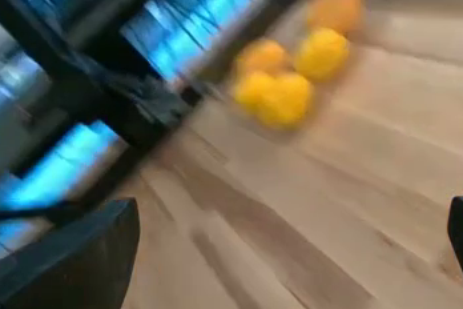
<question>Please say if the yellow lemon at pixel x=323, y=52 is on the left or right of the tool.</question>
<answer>right</answer>
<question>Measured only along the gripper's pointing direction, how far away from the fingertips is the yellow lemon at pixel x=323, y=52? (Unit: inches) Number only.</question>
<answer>16.3</answer>
